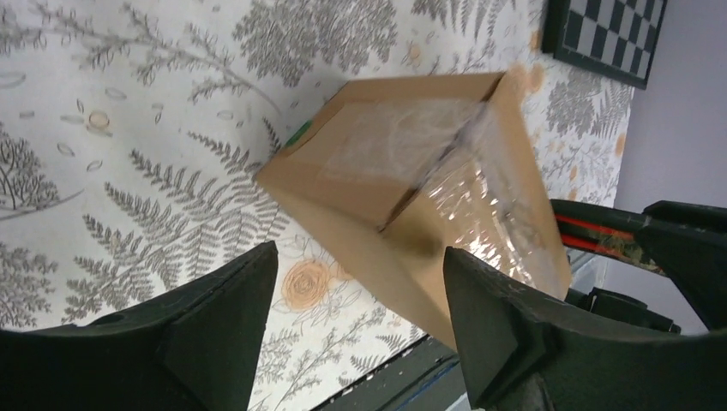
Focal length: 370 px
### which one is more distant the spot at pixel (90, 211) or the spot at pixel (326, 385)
the spot at pixel (326, 385)

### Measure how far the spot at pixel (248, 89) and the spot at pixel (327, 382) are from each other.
9.2 in

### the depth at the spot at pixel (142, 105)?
7.0 in

